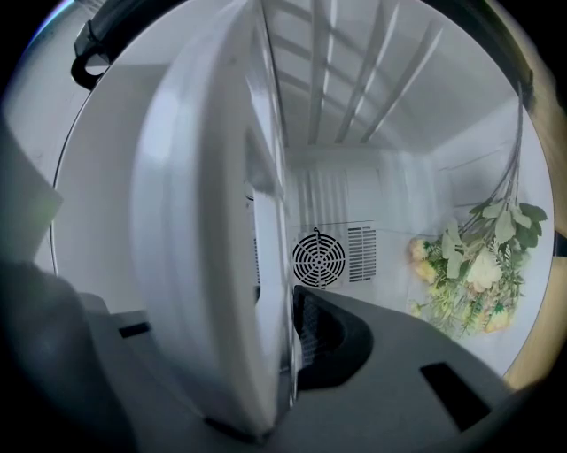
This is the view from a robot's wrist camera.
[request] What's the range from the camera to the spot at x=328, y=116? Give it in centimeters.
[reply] Depth: 13.4 centimeters.
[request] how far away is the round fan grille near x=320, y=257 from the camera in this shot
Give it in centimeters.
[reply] Around 19.4 centimeters.
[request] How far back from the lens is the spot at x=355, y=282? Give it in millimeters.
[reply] Looks like 192 millimeters.
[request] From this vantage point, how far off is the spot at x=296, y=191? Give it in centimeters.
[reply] That's 20.2 centimeters.
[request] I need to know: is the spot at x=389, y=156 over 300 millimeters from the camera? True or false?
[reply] False
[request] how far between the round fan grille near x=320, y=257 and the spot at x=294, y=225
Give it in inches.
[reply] Around 2.5 inches.
